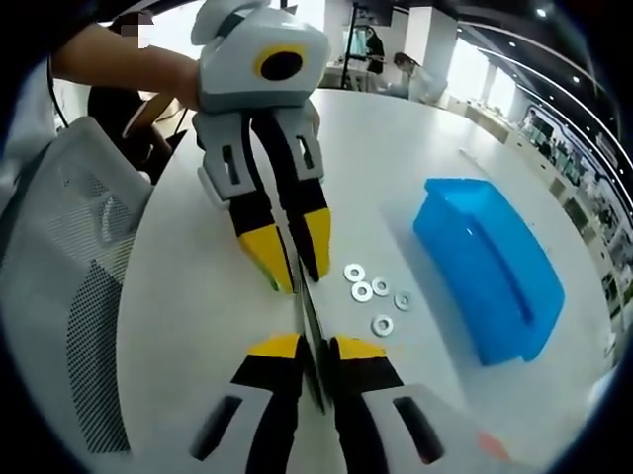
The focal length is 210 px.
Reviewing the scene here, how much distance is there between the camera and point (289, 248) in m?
0.165

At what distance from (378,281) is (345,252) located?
0.117ft

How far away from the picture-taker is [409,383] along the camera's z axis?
0.104 meters

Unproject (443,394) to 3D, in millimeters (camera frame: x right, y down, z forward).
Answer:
(87, 107, 96)

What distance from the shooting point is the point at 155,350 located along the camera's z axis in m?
0.099

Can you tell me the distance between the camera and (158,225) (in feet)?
0.551

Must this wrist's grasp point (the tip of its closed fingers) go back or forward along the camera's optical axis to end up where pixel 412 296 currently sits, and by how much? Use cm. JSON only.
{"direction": "forward", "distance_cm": 1.9}

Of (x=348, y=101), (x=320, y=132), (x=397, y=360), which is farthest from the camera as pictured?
(x=348, y=101)

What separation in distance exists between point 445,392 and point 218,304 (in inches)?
6.85

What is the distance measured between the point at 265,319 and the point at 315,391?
2.25 inches

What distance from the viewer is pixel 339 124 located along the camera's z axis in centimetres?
34.5

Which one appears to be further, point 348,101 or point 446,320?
point 348,101

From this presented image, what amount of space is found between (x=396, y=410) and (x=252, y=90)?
0.518 ft

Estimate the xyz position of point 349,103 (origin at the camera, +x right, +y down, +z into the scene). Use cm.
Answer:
(8.3, -37.1, 47.0)

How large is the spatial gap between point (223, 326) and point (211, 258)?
5.8cm

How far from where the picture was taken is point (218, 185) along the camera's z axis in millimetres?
107

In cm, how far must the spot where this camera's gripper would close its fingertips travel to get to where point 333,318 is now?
1.3

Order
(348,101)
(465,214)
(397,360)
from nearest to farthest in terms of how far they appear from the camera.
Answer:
(397,360) < (465,214) < (348,101)

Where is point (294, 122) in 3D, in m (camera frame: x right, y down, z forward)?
(-0.017, -0.082, 0.128)

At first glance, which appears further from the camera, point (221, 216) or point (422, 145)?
point (422, 145)

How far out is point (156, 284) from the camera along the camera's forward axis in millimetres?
130

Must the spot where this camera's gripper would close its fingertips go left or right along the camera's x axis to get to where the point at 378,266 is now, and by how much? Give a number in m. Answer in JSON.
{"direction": "right", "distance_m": 0.043}

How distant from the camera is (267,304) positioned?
134 millimetres

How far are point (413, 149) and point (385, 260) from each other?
0.253 meters

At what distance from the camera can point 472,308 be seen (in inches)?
4.87

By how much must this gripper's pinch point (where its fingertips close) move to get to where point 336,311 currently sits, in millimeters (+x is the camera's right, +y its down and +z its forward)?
(8, -14, 10)
